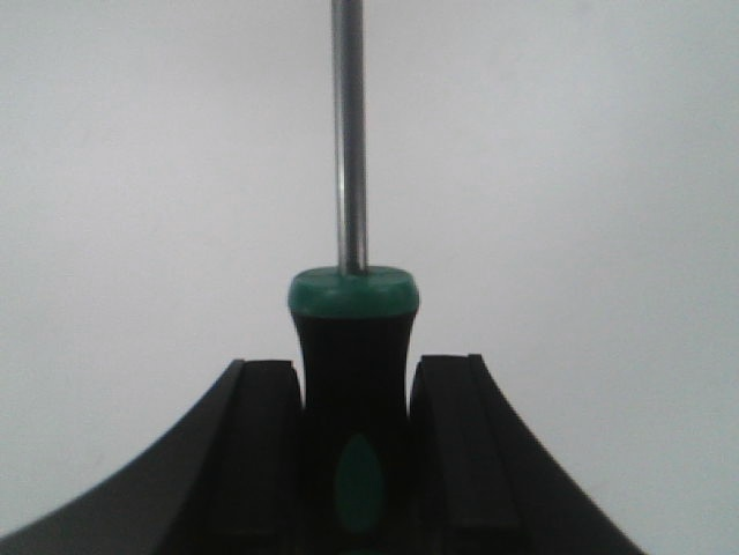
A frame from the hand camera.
Comparing how far the surface at (462,235) and the surface at (447,384) are from the camera, the farther is the surface at (462,235).
Along the camera's viewing axis, the surface at (641,272) is 29.6 centimeters out.
Relative to the camera, the surface at (402,120) sits at a depth of 29.8 centimeters.
The surface at (447,384) and the surface at (228,61) are 24.1 centimeters apart.
